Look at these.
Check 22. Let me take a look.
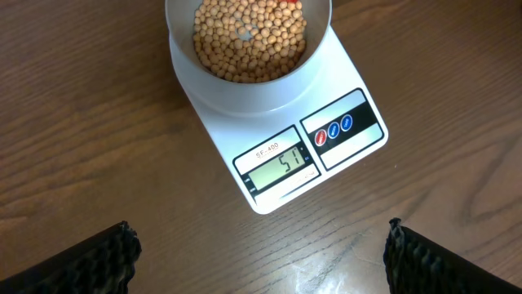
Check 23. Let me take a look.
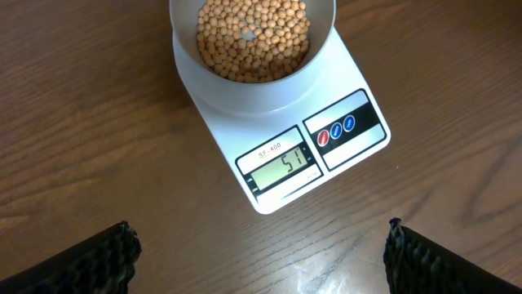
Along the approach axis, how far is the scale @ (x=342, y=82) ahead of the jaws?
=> That'd be 0.183 meters.
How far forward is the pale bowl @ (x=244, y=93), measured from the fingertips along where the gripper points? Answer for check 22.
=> Estimated 0.138 meters.
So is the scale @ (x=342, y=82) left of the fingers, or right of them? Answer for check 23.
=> Should be right.
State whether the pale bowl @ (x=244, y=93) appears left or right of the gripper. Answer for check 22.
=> Left, judging by the image.
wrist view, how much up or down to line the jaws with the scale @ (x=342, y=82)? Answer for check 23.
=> Should be 0.017 meters up.
